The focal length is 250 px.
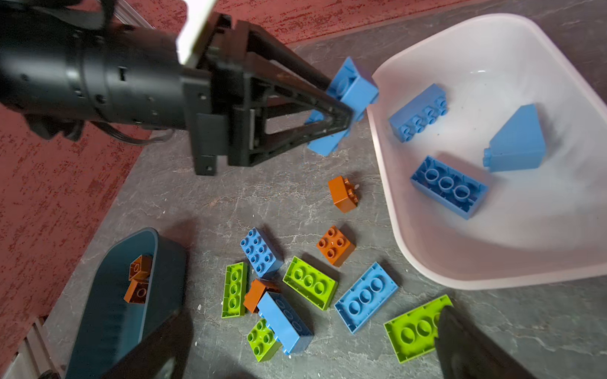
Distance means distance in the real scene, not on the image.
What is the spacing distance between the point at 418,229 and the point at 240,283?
242mm

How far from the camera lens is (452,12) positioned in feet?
1.148

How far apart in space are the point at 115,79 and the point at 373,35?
40.4 cm

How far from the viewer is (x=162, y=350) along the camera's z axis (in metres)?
0.080

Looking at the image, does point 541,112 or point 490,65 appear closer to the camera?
point 541,112

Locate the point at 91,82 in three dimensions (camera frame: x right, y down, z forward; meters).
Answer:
(-0.116, -0.055, 0.138)

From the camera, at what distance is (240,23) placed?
17.1cm

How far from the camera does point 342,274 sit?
0.292 m

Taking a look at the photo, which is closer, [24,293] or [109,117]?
[109,117]

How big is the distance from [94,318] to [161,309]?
15.5 centimetres

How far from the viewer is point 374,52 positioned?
1.311 ft

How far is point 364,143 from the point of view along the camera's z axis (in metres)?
0.344

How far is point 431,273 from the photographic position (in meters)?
0.189

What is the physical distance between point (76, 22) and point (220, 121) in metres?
0.093

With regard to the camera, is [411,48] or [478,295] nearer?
[478,295]

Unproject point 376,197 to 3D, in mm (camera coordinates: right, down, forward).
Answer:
(90, 9, 306)

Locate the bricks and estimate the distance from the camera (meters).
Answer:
(309, 283), 0.301 meters

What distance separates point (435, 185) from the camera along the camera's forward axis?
0.258m

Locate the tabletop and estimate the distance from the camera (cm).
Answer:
(343, 373), 25.5 cm
